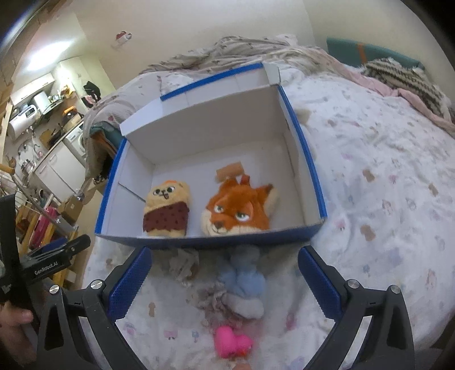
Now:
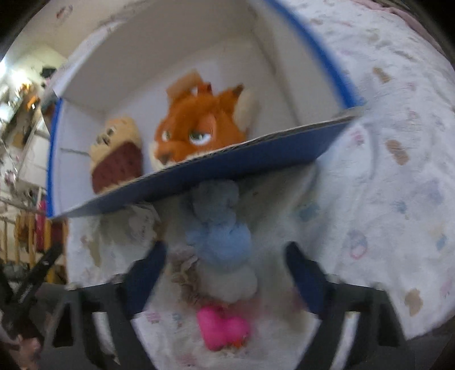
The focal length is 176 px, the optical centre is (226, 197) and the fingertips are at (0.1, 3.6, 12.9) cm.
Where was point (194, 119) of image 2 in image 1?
[240, 204]
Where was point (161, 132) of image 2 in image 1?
[213, 205]
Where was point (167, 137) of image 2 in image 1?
[218, 210]
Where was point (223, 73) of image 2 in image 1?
[259, 169]
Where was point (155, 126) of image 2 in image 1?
[209, 199]
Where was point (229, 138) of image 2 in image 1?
[260, 220]
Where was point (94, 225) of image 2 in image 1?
[127, 254]
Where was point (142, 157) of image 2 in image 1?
[190, 215]
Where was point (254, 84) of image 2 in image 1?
[279, 184]
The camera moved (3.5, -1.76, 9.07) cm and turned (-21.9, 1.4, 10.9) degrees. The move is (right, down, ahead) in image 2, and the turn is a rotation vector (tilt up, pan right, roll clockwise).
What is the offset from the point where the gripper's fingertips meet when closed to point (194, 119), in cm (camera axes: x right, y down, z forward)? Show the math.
In image 1: (240, 204)
Lens distortion: small
Corrected for the turn = (240, 204) rotated by (21.9, -1.4, -10.9) degrees = (231, 132)
Parallax in x = 231 − 194 = 37 px
Pixels from centre = 231 − 226 = 5 px
Depth = (focal length × move right − pixels from centre × move ahead) ÷ parallax = (176 × 3.5 − 5 × 9.07) ÷ 37 = (616 − 45.35) ÷ 37 = 570.65 ÷ 37 = 15.4 cm
Right of the camera ≈ -3.0 cm
Down from the camera ≈ -7.5 cm
Offset = (right, down, depth) − fingertips = (-3.0, -7.5, 15.4) − (0.1, 3.6, 12.9) = (-3.1, -11.1, 2.5) cm
If I closed now, would that point be between the fingertips? no
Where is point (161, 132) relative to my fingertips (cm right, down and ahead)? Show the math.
In image 1: (213, 205)
Lens distortion: too large to triangulate
Depth ≈ 16.8 cm
Right of the camera ≈ -6.9 cm
Down from the camera ≈ -6.9 cm
Offset = (right, down, depth) − fingertips = (-6.9, -6.9, 16.8) − (0.1, 3.6, 12.9) = (-7.0, -10.5, 3.9) cm
If I closed now, would that point be between the fingertips? no
